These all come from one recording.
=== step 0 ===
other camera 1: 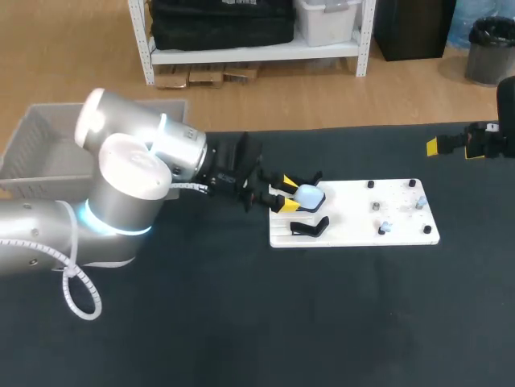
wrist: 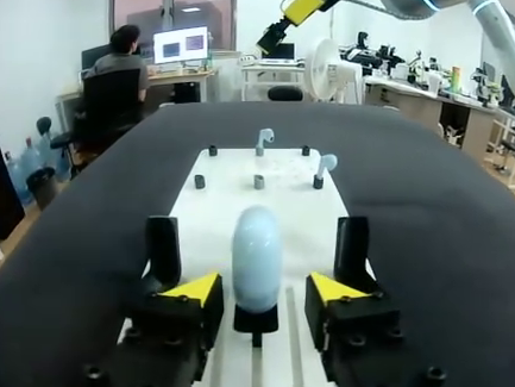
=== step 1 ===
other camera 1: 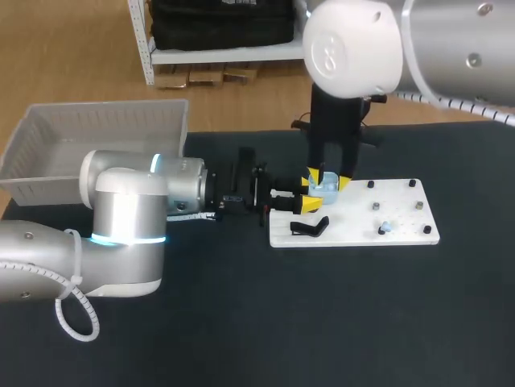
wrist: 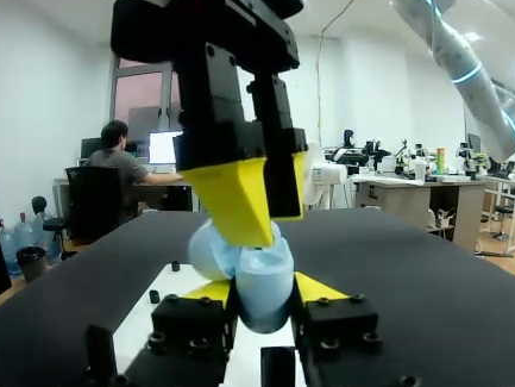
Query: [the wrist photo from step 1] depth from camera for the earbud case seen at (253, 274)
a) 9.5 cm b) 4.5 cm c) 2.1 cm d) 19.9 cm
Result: a
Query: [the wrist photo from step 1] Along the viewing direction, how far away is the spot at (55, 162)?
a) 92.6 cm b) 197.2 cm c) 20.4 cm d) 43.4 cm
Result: b
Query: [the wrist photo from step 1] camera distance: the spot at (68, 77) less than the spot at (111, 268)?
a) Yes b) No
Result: b
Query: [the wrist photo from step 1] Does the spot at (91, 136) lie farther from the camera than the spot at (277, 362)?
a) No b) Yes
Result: b
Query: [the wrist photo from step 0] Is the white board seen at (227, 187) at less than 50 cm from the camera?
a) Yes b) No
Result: a
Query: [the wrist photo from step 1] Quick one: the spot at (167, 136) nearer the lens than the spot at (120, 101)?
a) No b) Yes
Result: b
